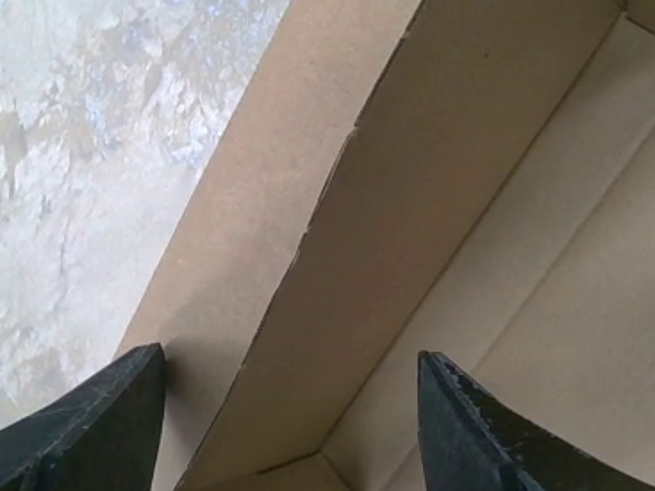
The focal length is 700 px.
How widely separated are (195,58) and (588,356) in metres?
0.201

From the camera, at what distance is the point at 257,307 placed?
0.444 feet

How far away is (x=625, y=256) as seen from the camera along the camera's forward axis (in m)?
0.224

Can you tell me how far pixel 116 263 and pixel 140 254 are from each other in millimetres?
16

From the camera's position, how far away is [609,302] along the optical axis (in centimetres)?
22.6

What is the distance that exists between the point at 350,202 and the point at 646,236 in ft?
0.366

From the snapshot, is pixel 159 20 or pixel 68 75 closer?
pixel 159 20

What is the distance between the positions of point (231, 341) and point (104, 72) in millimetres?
234

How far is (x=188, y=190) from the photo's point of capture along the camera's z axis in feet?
1.009

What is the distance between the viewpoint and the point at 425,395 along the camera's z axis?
0.135 meters

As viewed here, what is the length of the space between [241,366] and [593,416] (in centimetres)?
14.3

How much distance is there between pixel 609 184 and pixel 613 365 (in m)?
0.059

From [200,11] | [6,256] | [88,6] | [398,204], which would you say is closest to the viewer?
[398,204]

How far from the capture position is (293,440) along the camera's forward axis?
0.244 metres

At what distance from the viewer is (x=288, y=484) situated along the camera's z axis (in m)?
0.245

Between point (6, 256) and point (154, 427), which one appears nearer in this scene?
point (154, 427)

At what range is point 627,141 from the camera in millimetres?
223

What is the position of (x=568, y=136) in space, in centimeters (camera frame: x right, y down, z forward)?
(8.0, -3.6, 23.2)

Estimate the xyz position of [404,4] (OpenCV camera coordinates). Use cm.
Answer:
(1.3, -4.1, 11.9)

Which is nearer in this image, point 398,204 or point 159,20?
point 398,204

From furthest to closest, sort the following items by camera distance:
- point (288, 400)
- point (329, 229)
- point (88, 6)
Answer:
point (88, 6) → point (288, 400) → point (329, 229)

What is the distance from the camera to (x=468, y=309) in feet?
0.816

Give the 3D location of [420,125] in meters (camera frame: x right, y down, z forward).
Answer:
(0.023, -0.029, 0.170)
